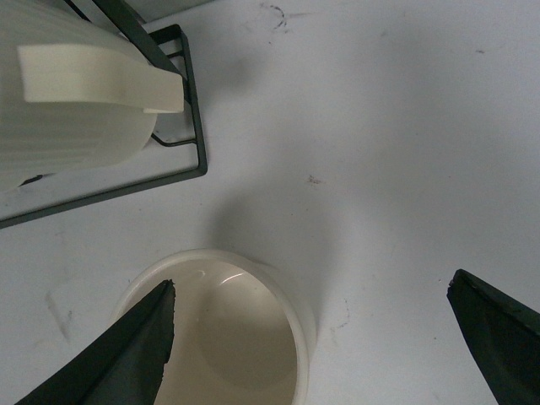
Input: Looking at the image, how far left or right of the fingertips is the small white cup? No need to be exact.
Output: 25 mm left
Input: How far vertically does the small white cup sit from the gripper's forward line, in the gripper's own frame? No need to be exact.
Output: 126 mm down
